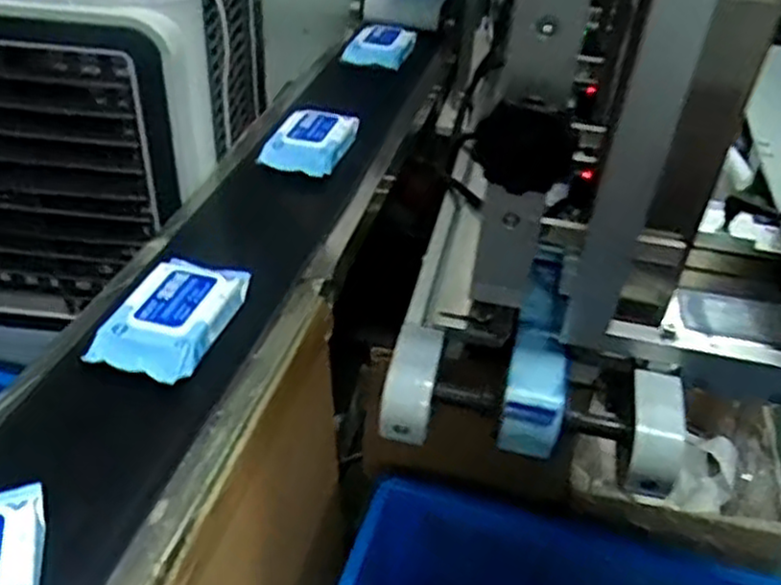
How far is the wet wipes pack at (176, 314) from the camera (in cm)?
84.6
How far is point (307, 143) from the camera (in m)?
1.168
